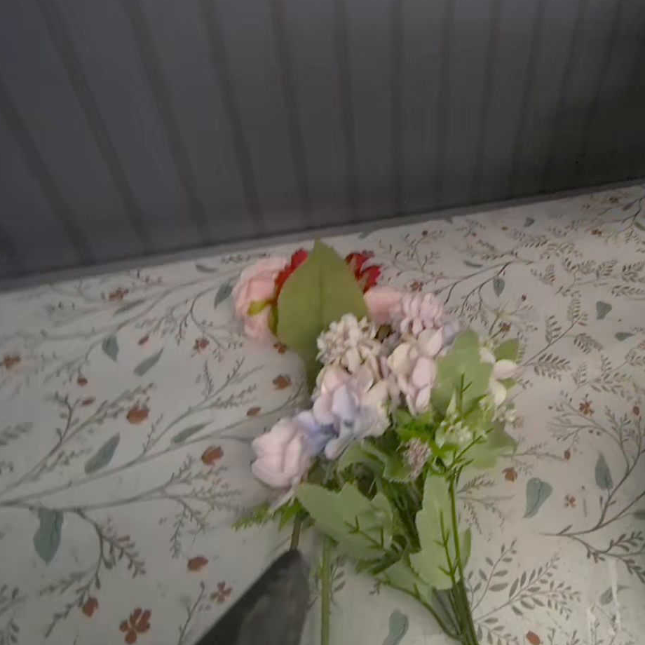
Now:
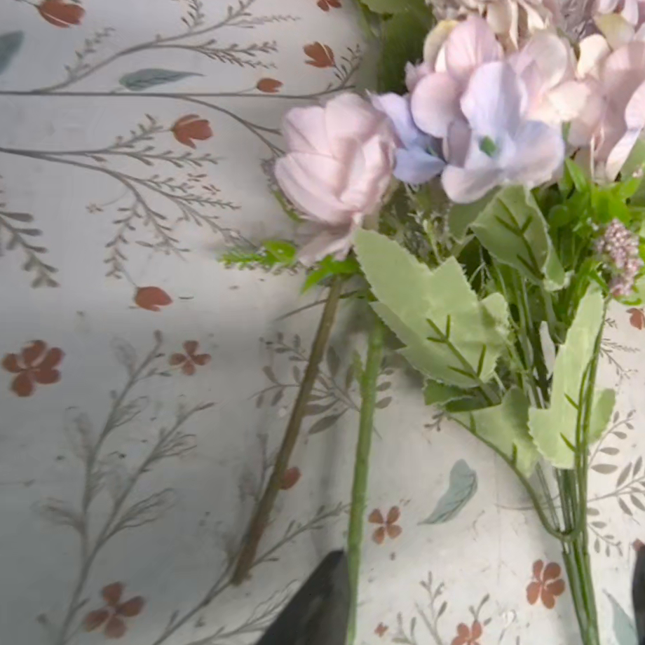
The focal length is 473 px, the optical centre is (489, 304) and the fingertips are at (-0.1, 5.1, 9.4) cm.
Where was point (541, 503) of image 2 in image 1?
[444, 621]
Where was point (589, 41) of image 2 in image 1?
[399, 347]
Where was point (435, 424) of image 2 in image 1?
[376, 590]
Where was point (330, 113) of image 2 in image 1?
[273, 433]
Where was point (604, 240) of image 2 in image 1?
[407, 452]
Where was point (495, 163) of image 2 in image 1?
[352, 431]
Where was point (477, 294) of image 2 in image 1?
[368, 497]
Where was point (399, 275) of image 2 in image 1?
[322, 502]
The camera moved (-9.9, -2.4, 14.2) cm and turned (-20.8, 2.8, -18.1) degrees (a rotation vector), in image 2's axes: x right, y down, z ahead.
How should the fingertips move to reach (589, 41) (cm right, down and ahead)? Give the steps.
Same point in image 1: (399, 347)
Lens distortion: small
With the camera's turn undone = (399, 347) rotated by (20.8, -2.8, 18.1) degrees = (389, 138)
Parallax in x = 389 - 589 = -200 px
Pixels from centre = 389 - 489 = -100 px
Depth = (focal length * move right - pixels from centre * move ahead) / parallax = (473 * (-9.9) - (-100) * 14.2) / (-200) = (-4682.7 - (-1420)) / (-200) = -3262.7 / (-200) = 16.3 cm
Right of the camera ≈ 3.5 cm
Down from the camera ≈ -8.5 cm
Offset = (right, down, depth) - fingertips = (3.5, -8.5, 16.3) - (-0.1, 5.1, 9.4) = (3.6, -13.6, 6.9) cm
Would closing now pinch that exact spot? no
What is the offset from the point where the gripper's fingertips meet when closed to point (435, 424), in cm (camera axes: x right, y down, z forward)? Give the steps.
Same point in image 1: (376, 590)
Lens distortion: small
With the camera's turn undone = (376, 590) rotated by (20.8, -2.8, 18.1) degrees = (317, 350)
Parallax in x = 317 - 435 = -118 px
Pixels from centre = 317 - 489 = -172 px
Depth = (focal length * move right - pixels from centre * move ahead) / parallax = (473 * (-9.9) - (-172) * 14.2) / (-118) = (-4682.7 - (-2442.4)) / (-118) = -2240.3 / (-118) = 19.0 cm
Right of the camera ≈ -2.2 cm
Down from the camera ≈ 4.5 cm
Offset = (right, down, depth) - fingertips = (-2.2, 4.5, 19.0) - (-0.1, 5.1, 9.4) = (-2.1, -0.6, 9.6) cm
Would closing now pinch that exact spot? no
